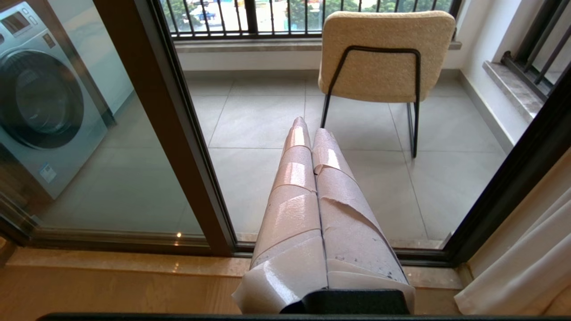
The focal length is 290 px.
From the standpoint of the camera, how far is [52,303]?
3.967ft

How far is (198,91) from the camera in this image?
2342 millimetres

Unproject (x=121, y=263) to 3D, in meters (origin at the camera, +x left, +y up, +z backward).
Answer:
(0.745, -0.433, -1.296)

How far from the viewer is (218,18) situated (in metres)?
2.230

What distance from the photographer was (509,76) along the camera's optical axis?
1.744m

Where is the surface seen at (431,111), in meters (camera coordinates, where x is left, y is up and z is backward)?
(-1.023, 0.397, -2.003)

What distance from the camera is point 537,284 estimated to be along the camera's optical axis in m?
0.752

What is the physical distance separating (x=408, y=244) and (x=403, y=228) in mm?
90

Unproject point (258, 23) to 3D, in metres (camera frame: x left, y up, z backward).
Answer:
(0.211, 1.135, -2.242)

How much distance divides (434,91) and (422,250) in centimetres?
140.4

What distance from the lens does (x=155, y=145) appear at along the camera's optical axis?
843 millimetres

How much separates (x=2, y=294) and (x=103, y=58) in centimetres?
129.8

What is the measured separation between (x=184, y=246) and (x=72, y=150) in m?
0.593

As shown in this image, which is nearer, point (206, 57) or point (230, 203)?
point (230, 203)

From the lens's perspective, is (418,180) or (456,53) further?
(456,53)

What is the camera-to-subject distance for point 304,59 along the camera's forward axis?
7.642 feet

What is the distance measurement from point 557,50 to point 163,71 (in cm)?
193.6

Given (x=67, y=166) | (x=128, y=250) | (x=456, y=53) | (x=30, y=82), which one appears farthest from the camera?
(x=456, y=53)

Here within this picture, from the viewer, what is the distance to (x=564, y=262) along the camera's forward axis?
26.71 inches

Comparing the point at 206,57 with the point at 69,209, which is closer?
the point at 69,209

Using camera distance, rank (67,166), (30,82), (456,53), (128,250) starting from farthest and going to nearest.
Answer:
(456,53)
(128,250)
(67,166)
(30,82)

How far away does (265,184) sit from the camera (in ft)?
5.369

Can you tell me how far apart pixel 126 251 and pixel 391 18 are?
5.078 ft
